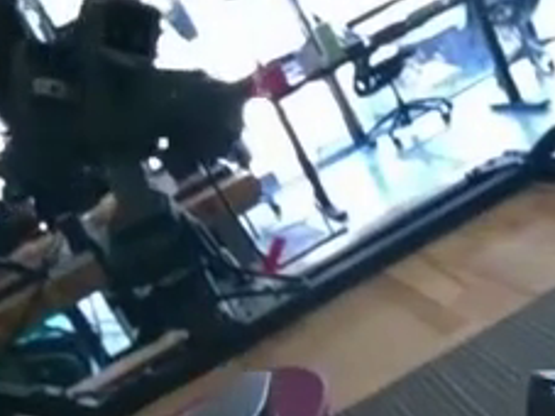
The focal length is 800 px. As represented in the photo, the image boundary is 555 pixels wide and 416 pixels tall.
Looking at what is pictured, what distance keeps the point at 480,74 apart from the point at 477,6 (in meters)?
0.384

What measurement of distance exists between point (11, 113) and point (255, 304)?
30.0 centimetres

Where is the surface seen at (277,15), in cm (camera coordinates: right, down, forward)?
(1.1, -107.7, 465.2)

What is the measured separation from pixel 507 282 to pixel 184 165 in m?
0.264

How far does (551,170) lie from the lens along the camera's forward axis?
77.9cm

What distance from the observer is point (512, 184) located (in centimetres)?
80.3

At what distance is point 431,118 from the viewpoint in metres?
4.654

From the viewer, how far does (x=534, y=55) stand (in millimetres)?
4609

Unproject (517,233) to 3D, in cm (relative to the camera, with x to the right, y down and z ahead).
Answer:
(21.3, 2.3, 69.5)

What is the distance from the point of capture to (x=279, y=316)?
76.6 centimetres

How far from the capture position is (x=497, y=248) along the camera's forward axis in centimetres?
68.7

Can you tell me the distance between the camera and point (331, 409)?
55.7 cm

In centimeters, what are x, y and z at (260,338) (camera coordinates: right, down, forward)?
(-1.5, 12.6, 76.0)

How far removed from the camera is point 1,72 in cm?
58.9

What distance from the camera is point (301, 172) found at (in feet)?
14.558

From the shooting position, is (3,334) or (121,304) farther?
(3,334)

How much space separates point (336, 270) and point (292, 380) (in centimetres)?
21.1

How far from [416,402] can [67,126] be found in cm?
29.4

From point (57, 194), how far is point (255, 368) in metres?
0.223
